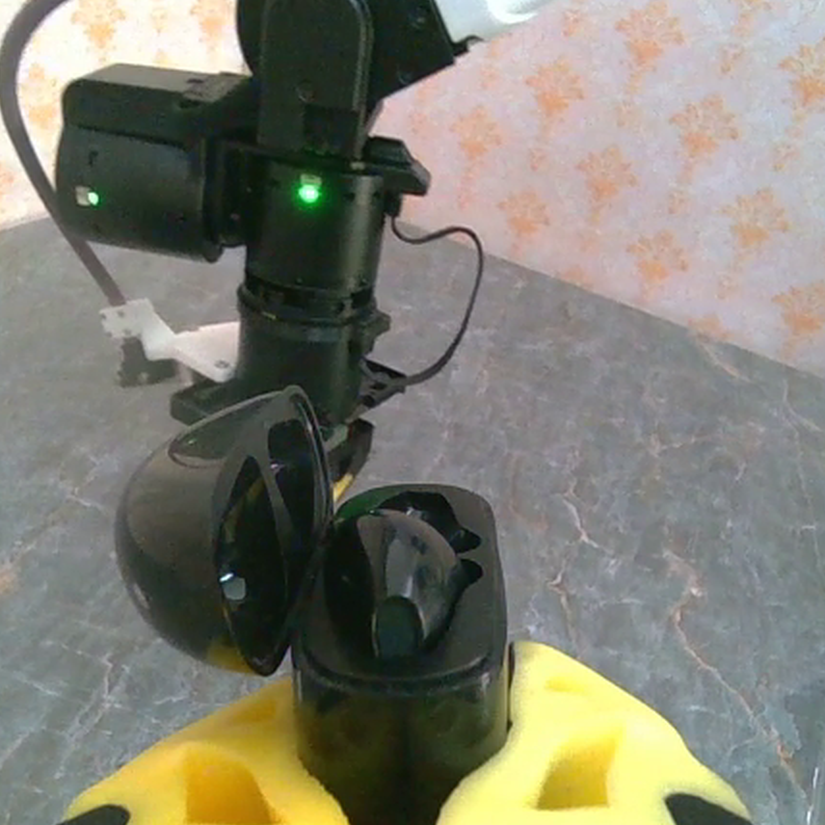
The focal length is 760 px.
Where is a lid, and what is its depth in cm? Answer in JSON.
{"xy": [226, 513], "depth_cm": 6.8}
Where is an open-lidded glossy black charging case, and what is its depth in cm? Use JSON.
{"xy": [384, 594], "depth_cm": 6.5}
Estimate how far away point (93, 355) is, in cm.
52.5
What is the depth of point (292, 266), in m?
0.297
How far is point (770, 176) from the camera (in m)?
0.649
